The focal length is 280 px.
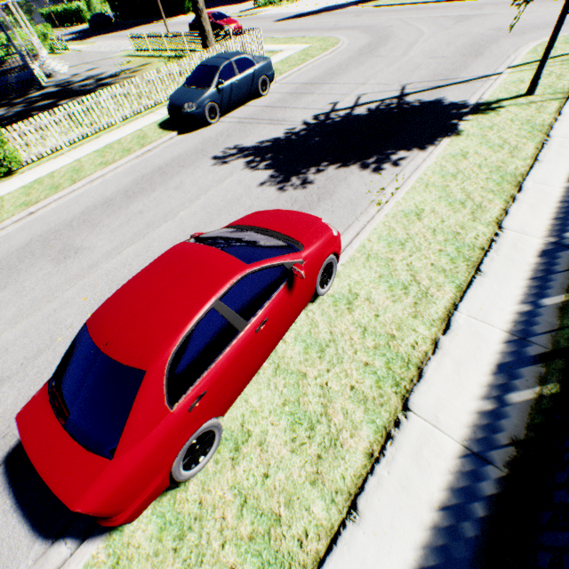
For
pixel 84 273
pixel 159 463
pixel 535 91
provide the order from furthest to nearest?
1. pixel 535 91
2. pixel 84 273
3. pixel 159 463

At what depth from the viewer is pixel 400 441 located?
3.35m

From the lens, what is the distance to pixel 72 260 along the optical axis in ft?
22.0

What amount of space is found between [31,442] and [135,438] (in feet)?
3.91

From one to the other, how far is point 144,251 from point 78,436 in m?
4.57

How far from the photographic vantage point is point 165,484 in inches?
116

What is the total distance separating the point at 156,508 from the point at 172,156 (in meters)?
9.74

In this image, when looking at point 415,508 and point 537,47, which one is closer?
point 415,508

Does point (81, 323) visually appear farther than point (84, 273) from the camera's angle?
No

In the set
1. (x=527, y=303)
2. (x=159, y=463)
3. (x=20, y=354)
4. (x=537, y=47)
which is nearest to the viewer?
(x=159, y=463)

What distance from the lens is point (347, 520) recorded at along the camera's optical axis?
2.96 metres

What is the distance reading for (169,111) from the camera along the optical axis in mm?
10891

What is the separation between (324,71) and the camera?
13.5 meters

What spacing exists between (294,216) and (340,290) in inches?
59.3

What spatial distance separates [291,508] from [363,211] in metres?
5.51

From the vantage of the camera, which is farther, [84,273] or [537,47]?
[537,47]

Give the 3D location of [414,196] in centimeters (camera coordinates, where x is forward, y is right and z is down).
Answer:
(627, 287, -195)

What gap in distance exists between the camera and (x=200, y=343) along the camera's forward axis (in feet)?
9.88

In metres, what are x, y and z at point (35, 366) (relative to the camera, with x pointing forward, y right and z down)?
(4.89, -4.29, 1.41)

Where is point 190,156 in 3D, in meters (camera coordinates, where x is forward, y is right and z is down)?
(9.48, -3.13, -4.25)

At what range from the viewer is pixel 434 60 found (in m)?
12.2

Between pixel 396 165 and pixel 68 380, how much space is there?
26.0 feet

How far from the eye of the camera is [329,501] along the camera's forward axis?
3.07 m
